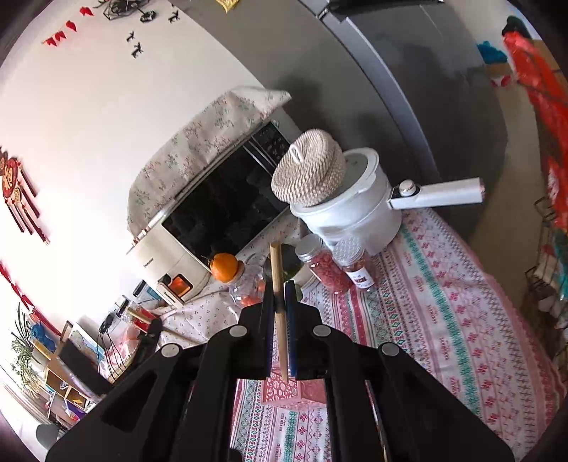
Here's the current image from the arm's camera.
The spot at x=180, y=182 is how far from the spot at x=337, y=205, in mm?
422 mm
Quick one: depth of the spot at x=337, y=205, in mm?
399 mm
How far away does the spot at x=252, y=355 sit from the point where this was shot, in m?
0.071 m
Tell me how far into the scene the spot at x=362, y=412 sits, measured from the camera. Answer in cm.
4.1 cm
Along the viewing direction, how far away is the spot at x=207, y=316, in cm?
71.2 cm
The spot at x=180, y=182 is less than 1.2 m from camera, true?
Yes
